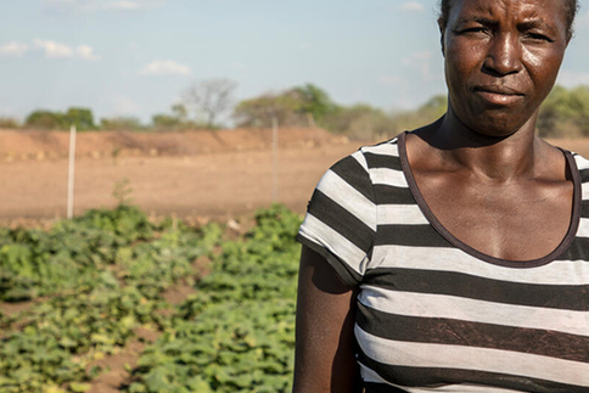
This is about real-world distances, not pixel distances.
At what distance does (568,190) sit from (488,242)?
0.21m

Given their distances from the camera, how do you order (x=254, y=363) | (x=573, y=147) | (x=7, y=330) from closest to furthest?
1. (x=254, y=363)
2. (x=7, y=330)
3. (x=573, y=147)

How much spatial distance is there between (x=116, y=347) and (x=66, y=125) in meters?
35.5

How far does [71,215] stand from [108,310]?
713 cm

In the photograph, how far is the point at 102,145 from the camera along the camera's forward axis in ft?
98.1

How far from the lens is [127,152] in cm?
2828

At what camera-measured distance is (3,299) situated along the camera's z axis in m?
7.47

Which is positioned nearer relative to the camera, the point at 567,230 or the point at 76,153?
the point at 567,230

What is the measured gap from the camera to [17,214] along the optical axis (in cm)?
1624

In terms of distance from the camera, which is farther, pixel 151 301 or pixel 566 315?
pixel 151 301

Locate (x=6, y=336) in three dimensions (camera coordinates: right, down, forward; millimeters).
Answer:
(-2309, 1123, 6048)

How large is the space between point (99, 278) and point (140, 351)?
1986 mm

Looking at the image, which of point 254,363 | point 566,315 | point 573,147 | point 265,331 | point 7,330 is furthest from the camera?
point 573,147

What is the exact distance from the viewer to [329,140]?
33.5m

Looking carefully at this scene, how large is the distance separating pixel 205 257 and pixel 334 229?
849 centimetres

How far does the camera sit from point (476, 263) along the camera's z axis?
4.11 feet

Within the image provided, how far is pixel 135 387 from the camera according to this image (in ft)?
14.8

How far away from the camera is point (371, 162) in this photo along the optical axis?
1.34 m

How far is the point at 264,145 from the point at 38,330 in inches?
1028

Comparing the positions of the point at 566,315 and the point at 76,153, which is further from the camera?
the point at 76,153

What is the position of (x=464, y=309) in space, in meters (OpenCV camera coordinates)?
(0.28, 0.19, 1.23)

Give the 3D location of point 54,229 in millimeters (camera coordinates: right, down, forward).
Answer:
(-3240, 443, 10148)

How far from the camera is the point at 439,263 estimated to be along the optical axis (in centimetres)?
125
